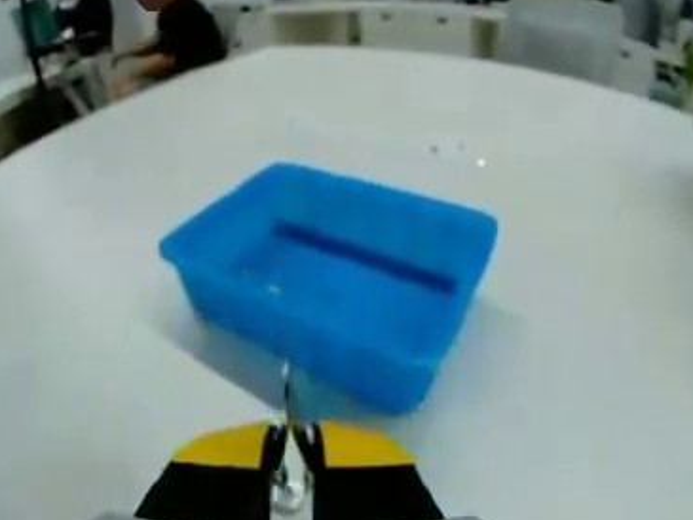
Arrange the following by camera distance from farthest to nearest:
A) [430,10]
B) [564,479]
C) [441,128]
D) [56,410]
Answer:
[430,10] > [441,128] > [56,410] > [564,479]

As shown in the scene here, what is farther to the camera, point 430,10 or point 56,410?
point 430,10

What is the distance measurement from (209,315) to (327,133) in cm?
31.3

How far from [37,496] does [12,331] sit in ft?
0.48

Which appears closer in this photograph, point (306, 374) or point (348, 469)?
point (348, 469)

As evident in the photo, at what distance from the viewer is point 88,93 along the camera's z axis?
5.534 feet

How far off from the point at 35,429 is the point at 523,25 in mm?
1490

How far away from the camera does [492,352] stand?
0.22 meters

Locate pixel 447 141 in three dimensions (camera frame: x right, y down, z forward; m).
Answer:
(0.122, -0.137, 0.452)

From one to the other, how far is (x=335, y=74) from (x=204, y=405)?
0.68 metres

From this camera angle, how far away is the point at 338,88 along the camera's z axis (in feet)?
2.10

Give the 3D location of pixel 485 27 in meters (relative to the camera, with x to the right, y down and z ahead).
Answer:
(0.957, -1.470, 2.193)

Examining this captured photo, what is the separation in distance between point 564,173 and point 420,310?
0.27m

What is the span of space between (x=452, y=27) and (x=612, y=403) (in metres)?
2.38

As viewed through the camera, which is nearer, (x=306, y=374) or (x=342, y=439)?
(x=342, y=439)

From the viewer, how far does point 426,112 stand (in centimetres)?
52.7

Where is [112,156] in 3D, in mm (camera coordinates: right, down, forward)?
(-318, -139, 471)

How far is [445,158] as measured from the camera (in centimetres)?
41.7

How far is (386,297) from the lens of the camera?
0.846 ft

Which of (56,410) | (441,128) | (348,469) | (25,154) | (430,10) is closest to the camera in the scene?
(348,469)

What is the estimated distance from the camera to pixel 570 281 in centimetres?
26.4

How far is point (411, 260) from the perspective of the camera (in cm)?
27.3

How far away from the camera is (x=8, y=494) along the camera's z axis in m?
0.13
